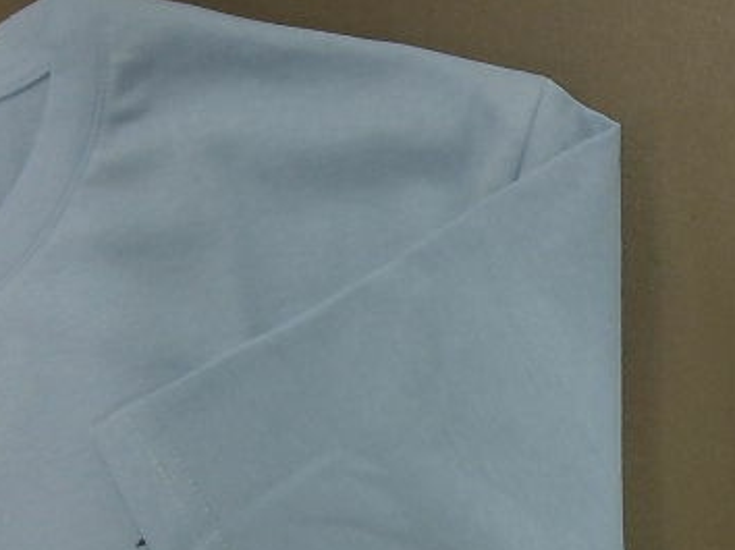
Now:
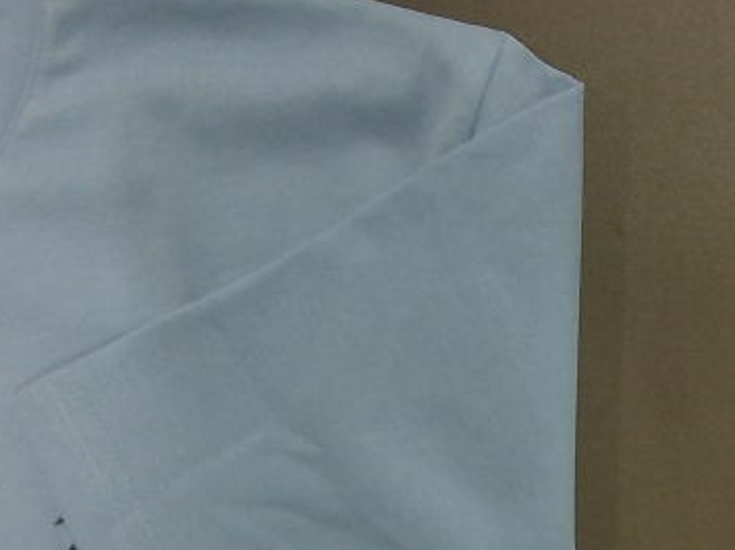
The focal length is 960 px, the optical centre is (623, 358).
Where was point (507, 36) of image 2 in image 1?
[547, 80]
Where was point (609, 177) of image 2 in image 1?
[645, 210]
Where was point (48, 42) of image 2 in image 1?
[111, 92]
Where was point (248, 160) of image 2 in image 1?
[306, 201]
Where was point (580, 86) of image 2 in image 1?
[617, 126]
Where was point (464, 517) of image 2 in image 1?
[520, 530]
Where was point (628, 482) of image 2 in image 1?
[671, 493]
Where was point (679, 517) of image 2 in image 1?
[720, 525]
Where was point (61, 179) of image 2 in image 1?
[129, 222]
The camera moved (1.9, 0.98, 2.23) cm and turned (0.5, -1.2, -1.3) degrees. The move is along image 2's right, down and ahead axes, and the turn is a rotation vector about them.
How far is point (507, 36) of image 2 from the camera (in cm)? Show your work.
In image 1: (547, 80)
Lens distortion: small
With the camera's turn undone = (547, 80) rotated by (-0.5, 1.2, 1.3) degrees = (574, 88)
Parallax in x = 574 - 507 = 67 px
Pixels from centre = 574 - 623 = -49 px
Depth = (focal length * move right - pixels from centre * move ahead) / parallax = (960 * 1.9 - (-49) * 2.23) / 67 = (1824 - (-109.27)) / 67 = 1933.27 / 67 = 28.9 cm
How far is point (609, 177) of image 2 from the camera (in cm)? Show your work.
In image 1: (645, 210)
Lens distortion: small
With the camera's turn undone = (645, 210) rotated by (-0.5, 1.2, 1.3) degrees = (668, 219)
Parallax in x = 668 - 609 = 59 px
Pixels from centre = 668 - 623 = 45 px
Depth = (focal length * move right - pixels from centre * move ahead) / parallax = (960 * 1.9 - 45 * 2.23) / 59 = (1824 - 100.35) / 59 = 1723.65 / 59 = 29.2 cm
